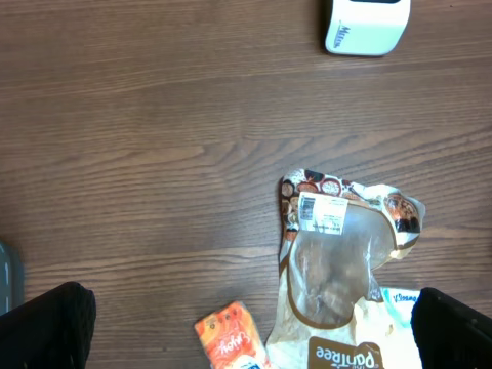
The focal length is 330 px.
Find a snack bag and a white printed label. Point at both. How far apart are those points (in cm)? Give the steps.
Snack bag: pixel (352, 221), depth: about 31.3 cm
White printed label: pixel (322, 208), depth: about 32.6 cm
Difference across the image: about 2.8 cm
Depth difference = 32.6 - 31.3 = 1.3 cm
Total distance = sqrt(difference across the image^2 + depth difference^2) = sqrt(2.8^2 + 1.3^2) = 3.1 cm
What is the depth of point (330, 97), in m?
0.417
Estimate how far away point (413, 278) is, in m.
0.366
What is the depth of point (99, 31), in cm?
43.3
